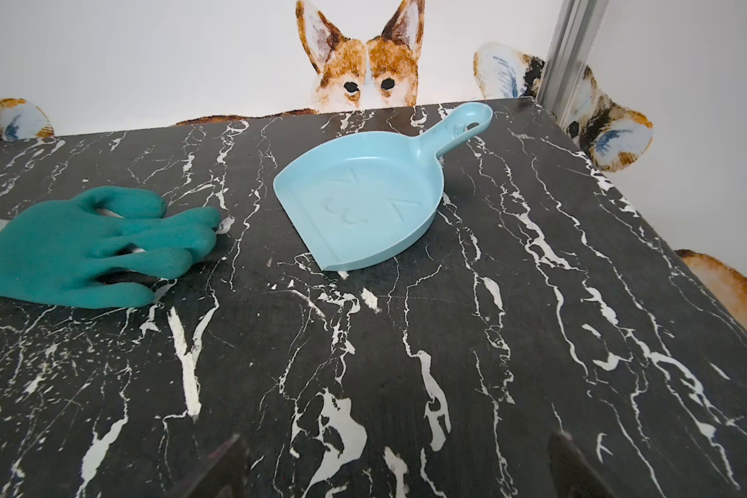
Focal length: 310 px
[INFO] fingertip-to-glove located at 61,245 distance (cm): 28
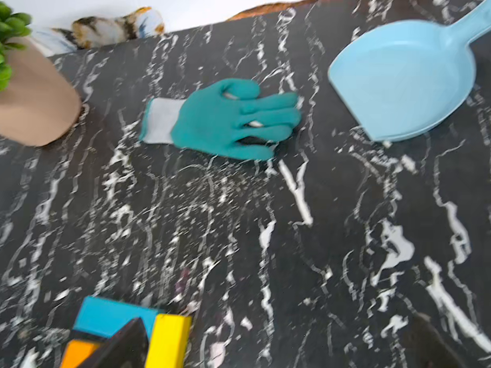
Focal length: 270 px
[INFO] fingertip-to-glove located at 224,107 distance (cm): 29
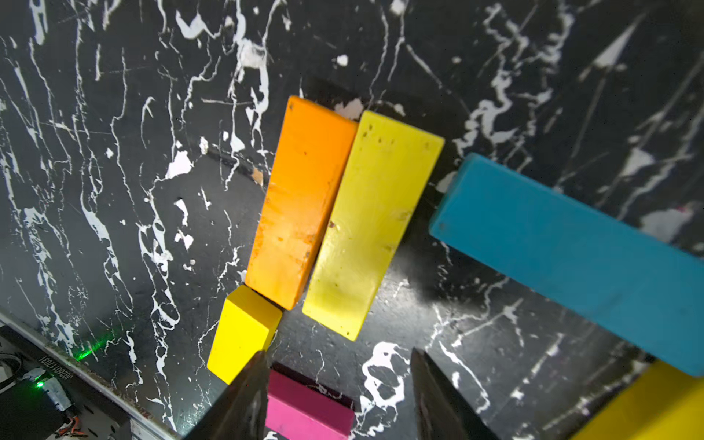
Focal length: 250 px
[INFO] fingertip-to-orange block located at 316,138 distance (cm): 8
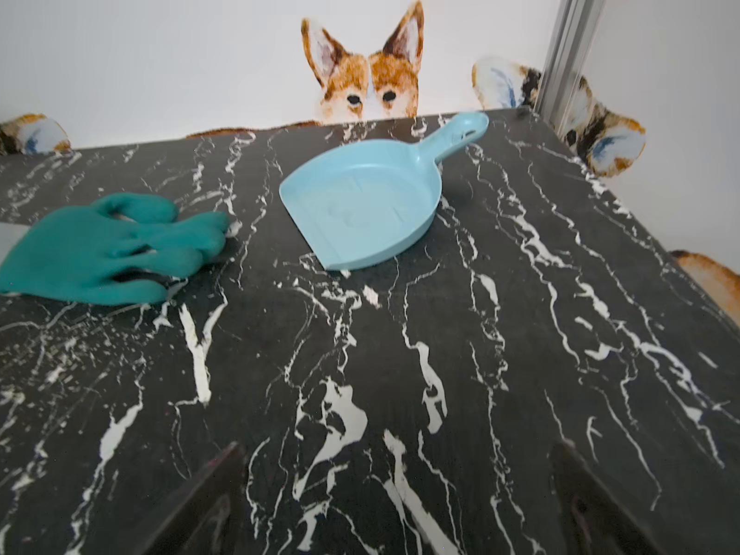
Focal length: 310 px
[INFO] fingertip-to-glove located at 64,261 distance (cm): 29
